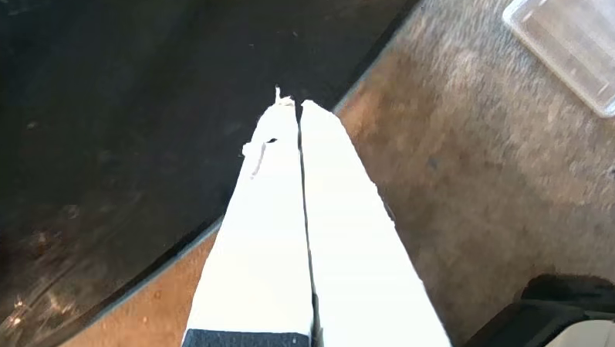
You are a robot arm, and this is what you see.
Question: What's the camera's distance to the point at column 137, row 260?
Answer: 6.8 inches or so.

Question: Which one's nearer, the point at column 603, row 223 or the point at column 92, row 133?
Answer: That would be the point at column 92, row 133.

Question: I'm wondering how far the point at column 560, row 16 is from the point at column 140, row 148.
Answer: The distance is about 26.0 inches.

Question: The point at column 140, row 148 is how far from the camera?
Answer: Depth: 6.7 inches.

Question: is the camera less than 10 inches away from the point at column 116, row 128
Answer: Yes.

